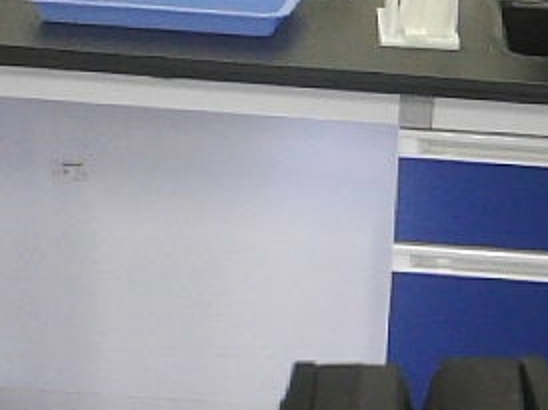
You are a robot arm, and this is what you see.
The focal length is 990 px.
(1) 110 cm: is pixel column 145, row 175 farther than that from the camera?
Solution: Yep
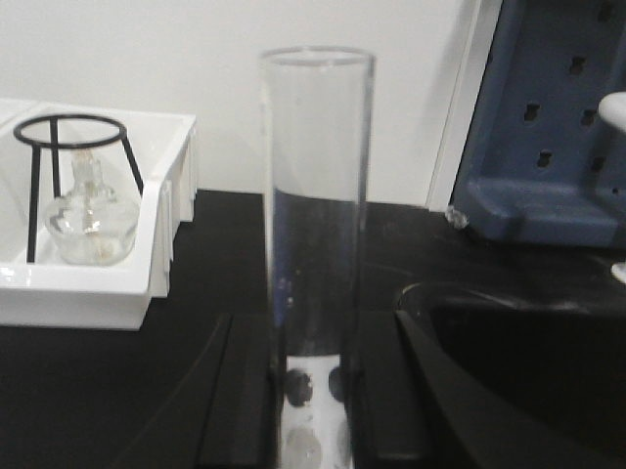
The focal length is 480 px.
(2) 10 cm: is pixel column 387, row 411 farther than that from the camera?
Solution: Nope
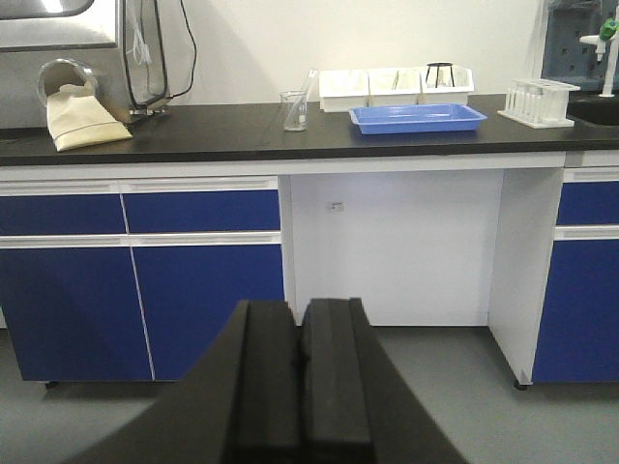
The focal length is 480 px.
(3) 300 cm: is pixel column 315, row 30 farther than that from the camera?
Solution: Nope
